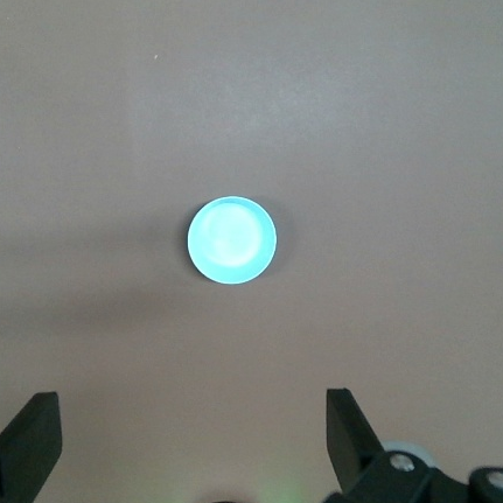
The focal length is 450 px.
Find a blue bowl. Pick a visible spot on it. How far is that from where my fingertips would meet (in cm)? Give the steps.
Where the fingertips would meet: pixel (193, 397), depth ≈ 16.4 cm
Blue bowl: pixel (231, 239), depth ≈ 64.7 cm
Ahead = object depth − fingertip depth = 64.7 − 16.4 = 48.3 cm
Right of the fingertips ≈ 2.2 cm
Down from the fingertips ≈ -5.0 cm
Distance = √(ahead² + right² + down²) = √(48.3² + 2.2² + (-5.0)²) = 48.6 cm
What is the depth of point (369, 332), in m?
0.681
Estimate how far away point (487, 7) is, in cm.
61.6
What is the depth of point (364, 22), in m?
0.611
